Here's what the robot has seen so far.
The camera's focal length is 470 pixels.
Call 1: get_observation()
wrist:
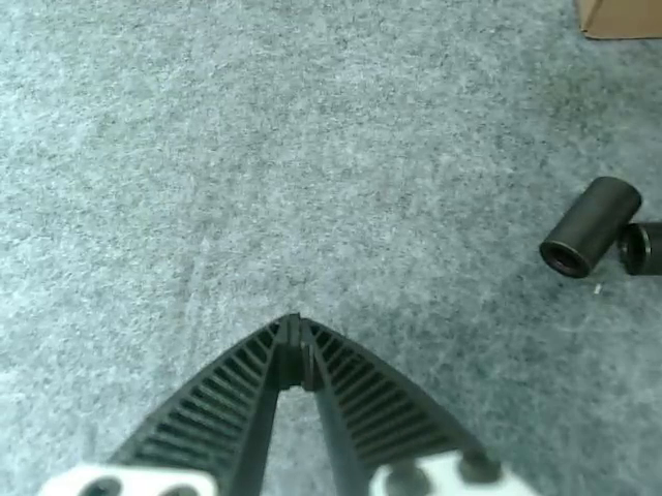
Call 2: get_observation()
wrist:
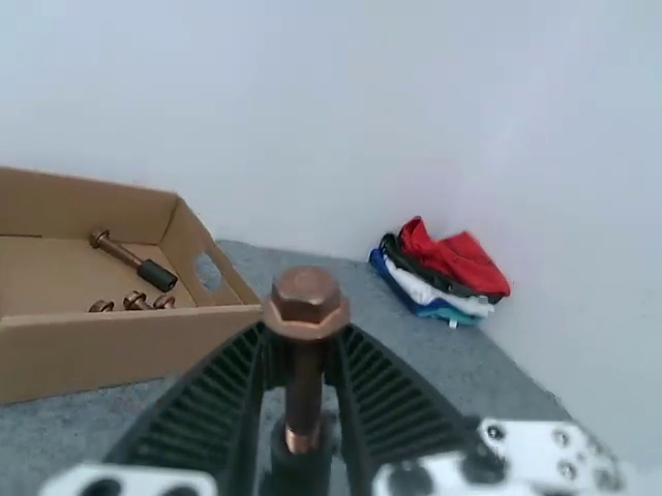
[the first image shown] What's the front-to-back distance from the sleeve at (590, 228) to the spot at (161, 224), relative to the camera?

About 3.2 cm further away.

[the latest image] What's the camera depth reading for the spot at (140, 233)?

Roughly 48.3 cm.

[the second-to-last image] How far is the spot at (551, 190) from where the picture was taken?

17.8 cm, roughly.

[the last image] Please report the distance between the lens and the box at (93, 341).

The box at (93, 341) sits about 29.9 cm away.

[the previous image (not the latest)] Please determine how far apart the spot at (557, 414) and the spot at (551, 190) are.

~8.1 cm

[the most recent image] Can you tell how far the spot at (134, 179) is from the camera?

Its depth is about 49.5 cm.

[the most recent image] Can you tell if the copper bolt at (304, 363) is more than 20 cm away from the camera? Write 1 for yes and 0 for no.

0

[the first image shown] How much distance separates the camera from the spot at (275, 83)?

Looks like 20.9 cm.

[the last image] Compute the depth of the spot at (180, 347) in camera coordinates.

Somewhere near 35.3 cm.

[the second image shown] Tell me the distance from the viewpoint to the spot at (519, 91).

I'd estimate 71.8 cm.

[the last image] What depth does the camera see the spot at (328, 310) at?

Close to 10.6 cm.

